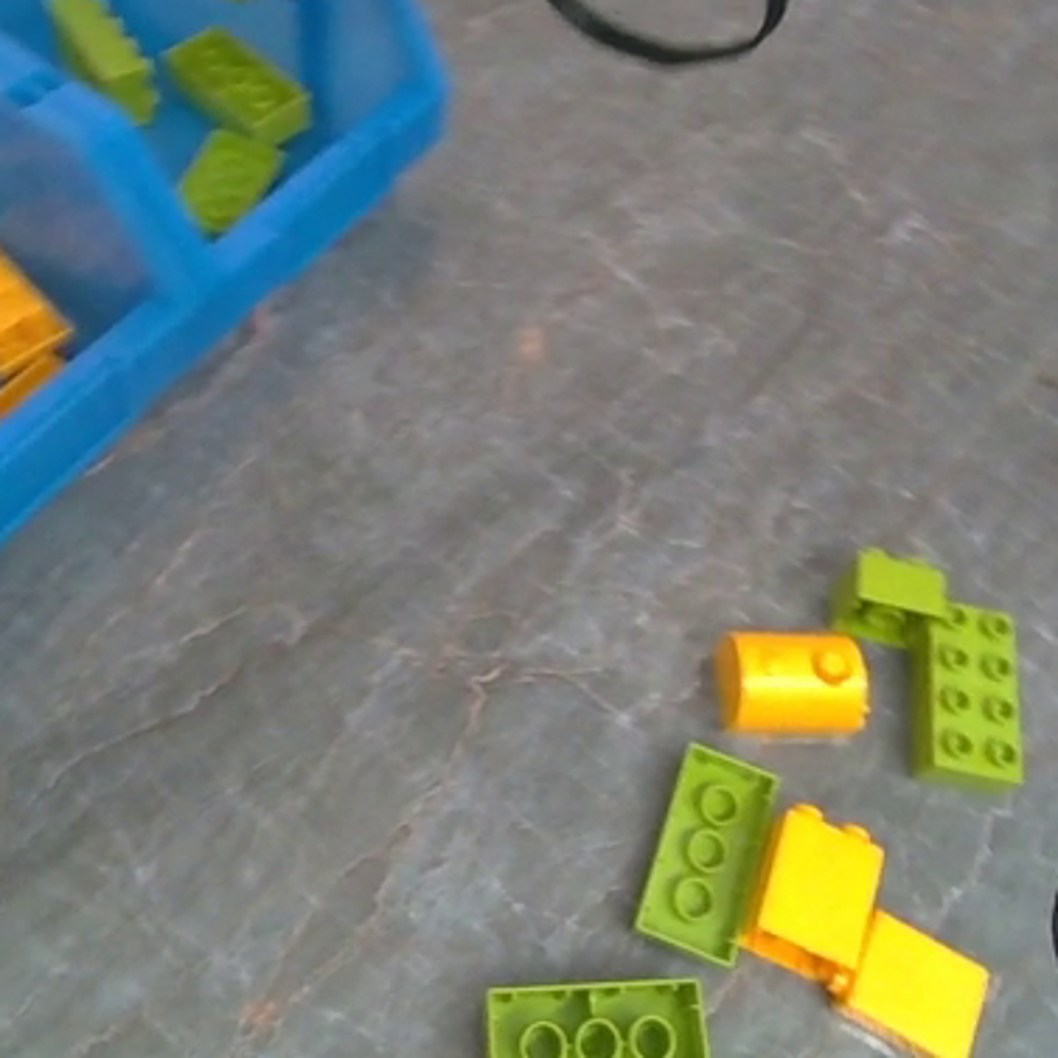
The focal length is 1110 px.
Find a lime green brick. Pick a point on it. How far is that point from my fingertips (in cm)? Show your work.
Where the fingertips would meet: pixel (525, 851), depth ≈ 9.4 cm
Lime green brick: pixel (234, 88), depth ≈ 49.9 cm
Ahead = object depth - fingertip depth = 49.9 - 9.4 = 40.5 cm
Right of the fingertips ≈ -12.7 cm
Down from the fingertips ≈ -19.6 cm
Total distance = sqrt(ahead^2 + right^2 + down^2) = sqrt(40.5^2 + (-12.7)^2 + (-19.6)^2) = 46.8 cm
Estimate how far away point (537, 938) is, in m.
0.349
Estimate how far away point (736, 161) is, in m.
0.549
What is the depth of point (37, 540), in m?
0.400
